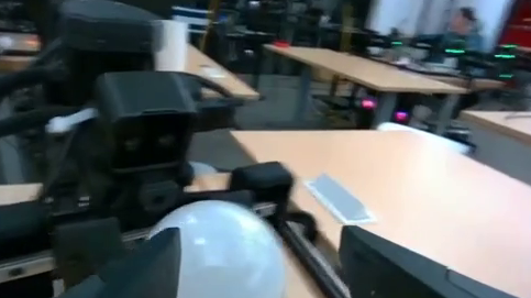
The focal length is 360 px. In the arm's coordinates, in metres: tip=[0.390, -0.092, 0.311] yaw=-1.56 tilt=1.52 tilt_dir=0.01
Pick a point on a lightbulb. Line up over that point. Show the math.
Lightbulb: at (216, 272)
Going straight down, the gripper lands: below the image
Offset right in the image ≈ -0.016 m
Offset up in the image ≈ 0.013 m
Image right, in the arm's axes = (cos(yaw), sin(yaw)) = (cos(-1.56), sin(-1.56)) = (0.011, -1.000)
Image up, in the arm's axes = (-sin(yaw), cos(yaw)) = (1.000, 0.011)
Move = offset right × image right + offset up × image up = -0.016 × (0.011, -1.000) + 0.013 × (1.000, 0.011) = (0.013, 0.016) m
Target = tip + move = (0.390, -0.092) + (0.013, 0.016) = (0.403, -0.076) m
Length of the move = √(0.013² + 0.016²) = 0.021 m
Already lined up (within 0.02 m)? 0.021 ≥ 0.02, so no
